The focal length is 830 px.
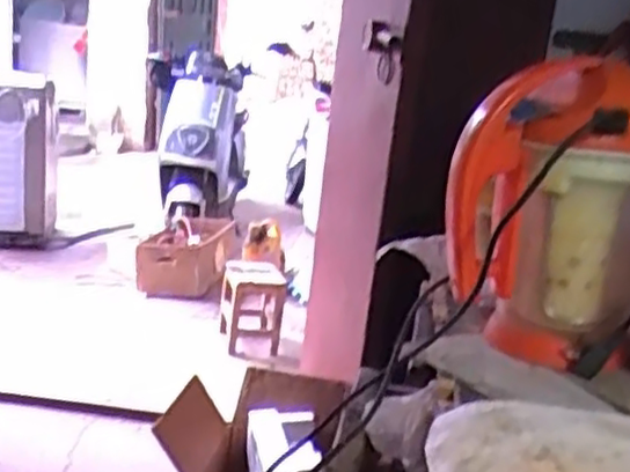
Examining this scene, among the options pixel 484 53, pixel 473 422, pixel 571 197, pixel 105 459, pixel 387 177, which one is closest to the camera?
pixel 473 422

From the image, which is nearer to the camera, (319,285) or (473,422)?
(473,422)

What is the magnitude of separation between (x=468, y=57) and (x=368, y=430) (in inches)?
37.98

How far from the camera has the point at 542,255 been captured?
816mm

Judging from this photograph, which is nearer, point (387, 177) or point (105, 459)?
point (387, 177)

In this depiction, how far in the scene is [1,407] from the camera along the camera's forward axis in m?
2.195

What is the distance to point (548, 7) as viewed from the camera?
1.701 m

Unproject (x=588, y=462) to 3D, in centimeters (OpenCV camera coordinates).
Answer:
(20.1, 16.6, 60.2)

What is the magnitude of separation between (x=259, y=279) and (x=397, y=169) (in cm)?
133.2

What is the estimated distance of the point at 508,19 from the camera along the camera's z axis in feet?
5.045

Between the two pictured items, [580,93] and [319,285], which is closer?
[580,93]

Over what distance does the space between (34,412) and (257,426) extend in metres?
0.934

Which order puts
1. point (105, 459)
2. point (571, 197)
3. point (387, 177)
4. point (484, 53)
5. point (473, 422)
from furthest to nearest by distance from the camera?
point (105, 459)
point (387, 177)
point (484, 53)
point (571, 197)
point (473, 422)

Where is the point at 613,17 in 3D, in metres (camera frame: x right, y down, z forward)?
(0.728, -0.533, 1.996)

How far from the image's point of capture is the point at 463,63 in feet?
5.064

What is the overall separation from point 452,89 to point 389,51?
14.2 cm

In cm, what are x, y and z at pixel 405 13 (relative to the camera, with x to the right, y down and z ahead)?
(17.1, -42.0, 155.8)

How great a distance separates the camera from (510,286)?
0.848 m

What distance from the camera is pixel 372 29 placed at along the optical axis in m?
1.624

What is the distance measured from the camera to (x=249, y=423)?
1.531 metres

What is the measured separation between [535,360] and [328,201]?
133.8cm

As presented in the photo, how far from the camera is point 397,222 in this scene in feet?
5.952

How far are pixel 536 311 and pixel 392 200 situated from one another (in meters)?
0.968
